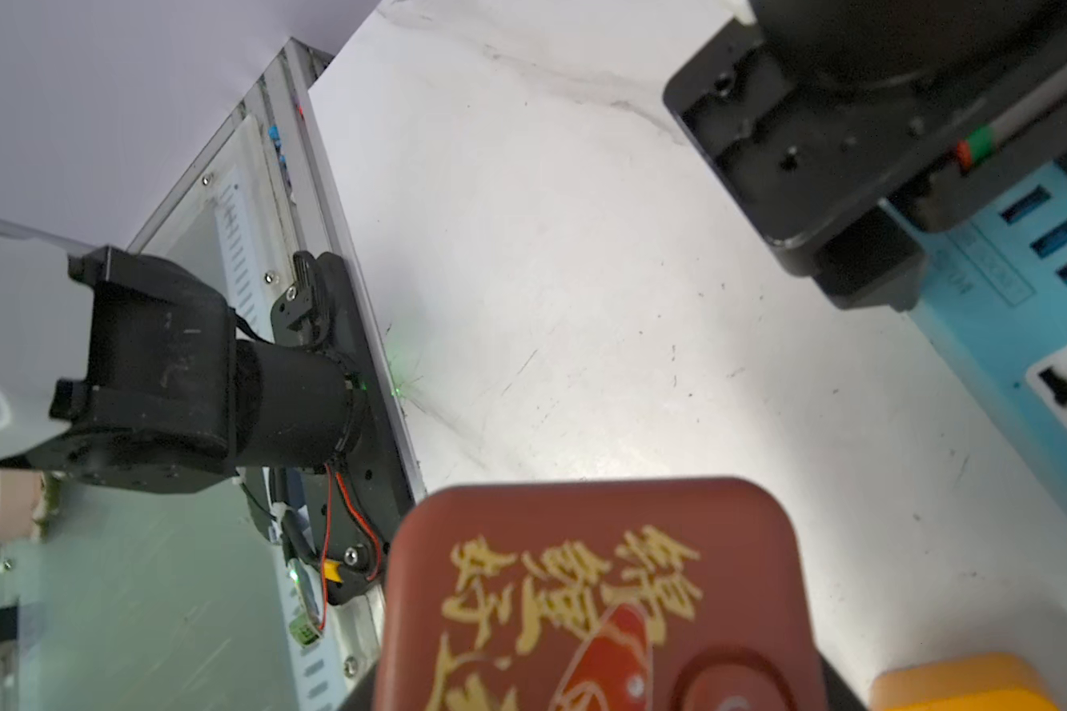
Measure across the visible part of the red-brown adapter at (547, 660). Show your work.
True size ≈ 5.4 cm
Edge pixels: (380, 660), (820, 660)
Apparent size = 820 − 380 = 440 px
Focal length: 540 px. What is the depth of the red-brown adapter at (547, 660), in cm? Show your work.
Distance from the camera = focal length × true size ÷ apparent size = 540 × 5.4 ÷ 440 = 6.6 cm
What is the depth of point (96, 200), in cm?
48.8
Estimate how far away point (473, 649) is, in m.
0.064
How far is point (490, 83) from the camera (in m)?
0.326
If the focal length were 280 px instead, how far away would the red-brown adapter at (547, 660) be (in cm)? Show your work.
Distance from the camera = focal length × true size ÷ apparent size = 280 × 5.4 ÷ 440 = 3.4 cm
